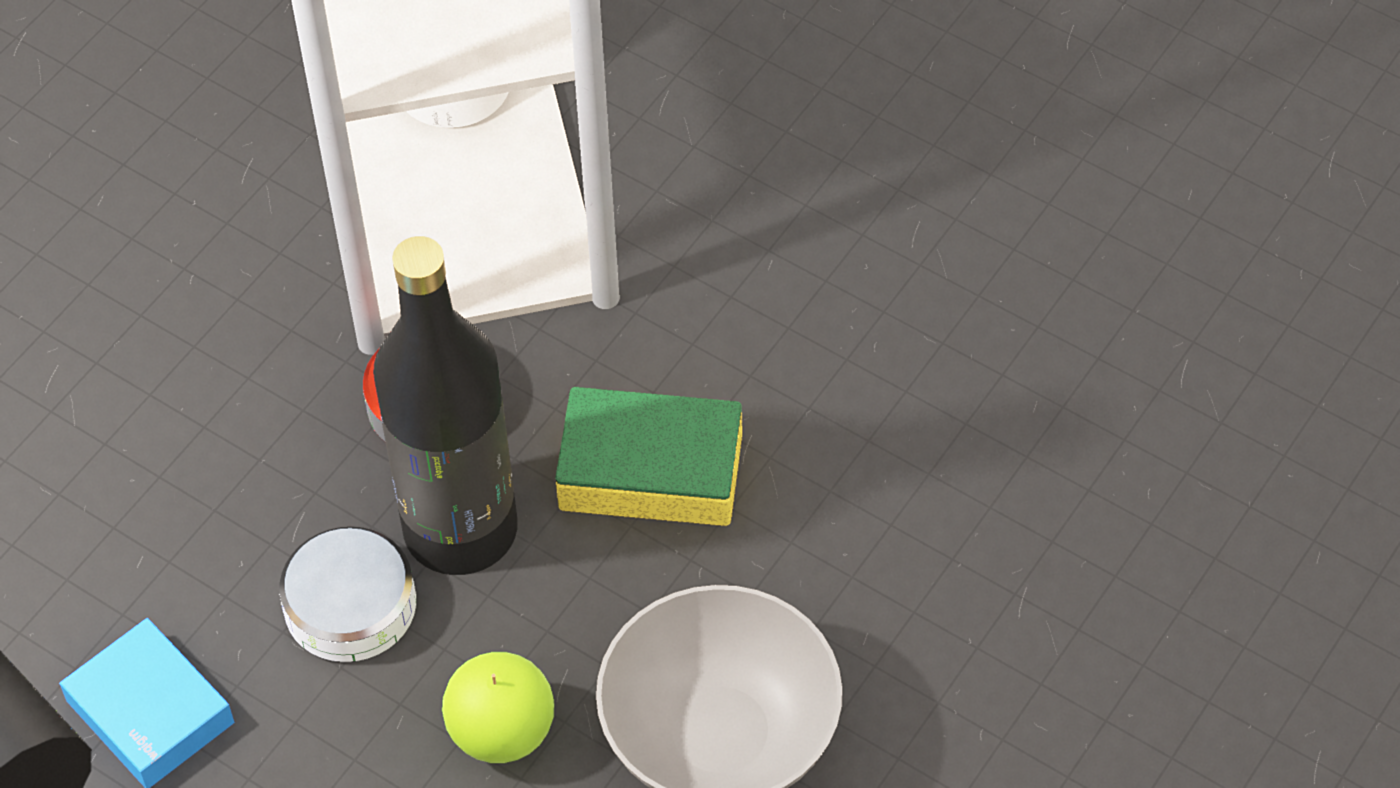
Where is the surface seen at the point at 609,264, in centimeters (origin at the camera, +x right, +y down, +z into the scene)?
(-6.1, -8.7, 209.6)

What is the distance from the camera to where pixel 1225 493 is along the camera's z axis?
2048mm

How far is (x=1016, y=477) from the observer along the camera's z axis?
2057 mm

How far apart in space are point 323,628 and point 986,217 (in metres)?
0.56

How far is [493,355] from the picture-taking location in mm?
1888

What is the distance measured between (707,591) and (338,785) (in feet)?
0.85

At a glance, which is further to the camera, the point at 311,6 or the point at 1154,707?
the point at 1154,707

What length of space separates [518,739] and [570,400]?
9.99 inches

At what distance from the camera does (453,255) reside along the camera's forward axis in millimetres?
2154

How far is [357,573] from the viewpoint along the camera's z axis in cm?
198.5

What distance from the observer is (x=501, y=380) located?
82.95 inches

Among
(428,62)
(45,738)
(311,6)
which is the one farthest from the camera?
(428,62)

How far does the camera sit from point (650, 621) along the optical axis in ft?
6.40

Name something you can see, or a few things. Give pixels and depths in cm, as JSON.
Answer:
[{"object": "bottle", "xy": [443, 423], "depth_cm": 187.2}, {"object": "bowl", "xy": [719, 691], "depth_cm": 196.8}]

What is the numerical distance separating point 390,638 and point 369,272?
9.70 inches

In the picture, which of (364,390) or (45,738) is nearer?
(45,738)

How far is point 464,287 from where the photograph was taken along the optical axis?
2139mm

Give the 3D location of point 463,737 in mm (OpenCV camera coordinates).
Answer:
(-146, 211, 1911)
